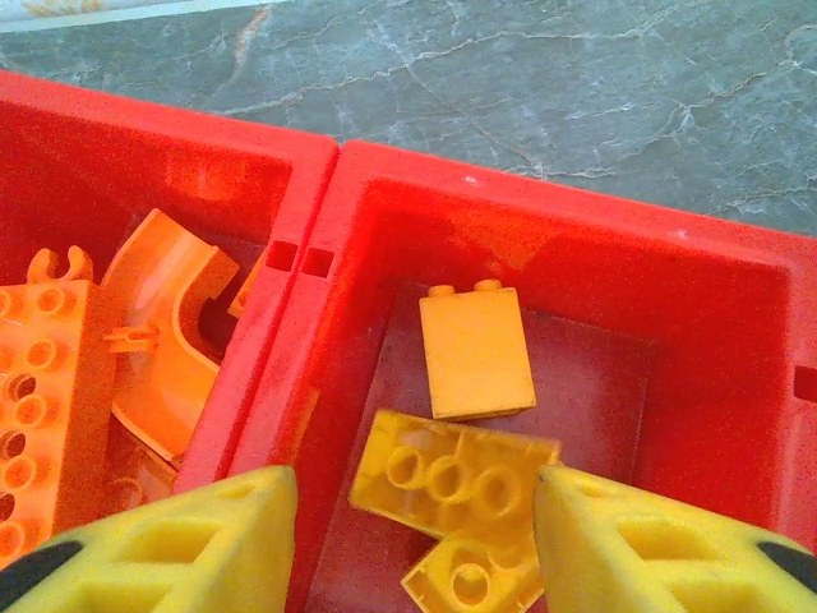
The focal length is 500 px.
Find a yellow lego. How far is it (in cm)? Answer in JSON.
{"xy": [478, 363], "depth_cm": 15.5}
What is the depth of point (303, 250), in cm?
12.2
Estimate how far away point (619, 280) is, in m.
0.14
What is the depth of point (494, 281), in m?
0.17
